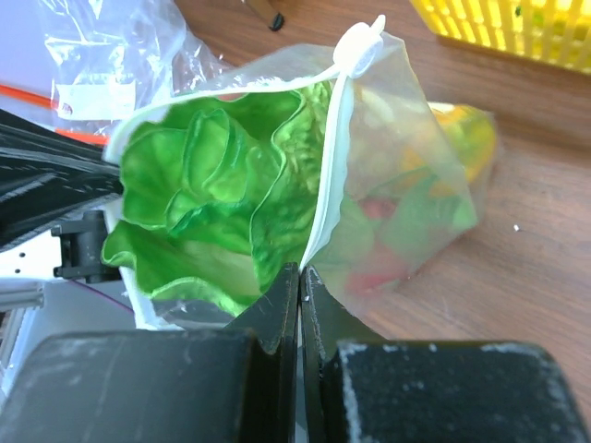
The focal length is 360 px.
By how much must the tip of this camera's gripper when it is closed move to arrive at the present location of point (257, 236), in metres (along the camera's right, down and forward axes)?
(-0.019, -0.014, 0.013)

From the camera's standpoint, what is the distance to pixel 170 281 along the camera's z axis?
19.5 centimetres

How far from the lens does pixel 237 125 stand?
168 millimetres

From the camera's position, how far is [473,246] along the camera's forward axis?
0.353 meters

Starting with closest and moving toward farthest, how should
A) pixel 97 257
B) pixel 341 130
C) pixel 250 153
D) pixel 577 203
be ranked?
pixel 341 130
pixel 250 153
pixel 577 203
pixel 97 257

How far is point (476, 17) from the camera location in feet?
0.947

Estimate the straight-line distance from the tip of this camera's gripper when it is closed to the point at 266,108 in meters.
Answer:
0.075

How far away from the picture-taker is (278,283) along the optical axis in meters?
0.118

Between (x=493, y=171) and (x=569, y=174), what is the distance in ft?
0.198

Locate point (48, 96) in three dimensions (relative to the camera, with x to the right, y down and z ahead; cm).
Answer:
(-41.1, -21.2, 58.0)

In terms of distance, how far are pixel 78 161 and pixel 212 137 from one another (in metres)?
0.067

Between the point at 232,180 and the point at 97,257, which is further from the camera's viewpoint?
the point at 97,257

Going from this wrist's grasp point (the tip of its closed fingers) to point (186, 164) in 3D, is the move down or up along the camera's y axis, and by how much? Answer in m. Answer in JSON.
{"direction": "up", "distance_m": 0.049}

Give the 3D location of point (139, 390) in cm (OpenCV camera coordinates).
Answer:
(-1.4, 1.4, 3.1)

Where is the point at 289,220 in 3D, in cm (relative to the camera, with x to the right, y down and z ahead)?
(-0.6, -0.3, 16.5)

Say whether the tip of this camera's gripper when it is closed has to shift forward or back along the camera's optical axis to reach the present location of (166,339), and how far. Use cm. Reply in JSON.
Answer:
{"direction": "back", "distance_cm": 11.6}

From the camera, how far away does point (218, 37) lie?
0.522 meters

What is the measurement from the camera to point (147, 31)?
0.516 m

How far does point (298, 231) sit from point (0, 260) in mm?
396

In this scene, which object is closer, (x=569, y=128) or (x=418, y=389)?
(x=418, y=389)

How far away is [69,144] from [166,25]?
0.403 meters

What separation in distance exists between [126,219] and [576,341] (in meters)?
0.367

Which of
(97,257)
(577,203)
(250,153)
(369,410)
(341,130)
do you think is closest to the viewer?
(369,410)

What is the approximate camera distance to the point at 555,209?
1.055ft

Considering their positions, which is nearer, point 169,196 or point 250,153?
point 250,153

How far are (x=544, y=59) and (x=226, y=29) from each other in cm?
40.3

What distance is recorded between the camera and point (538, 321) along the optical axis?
1.065 ft
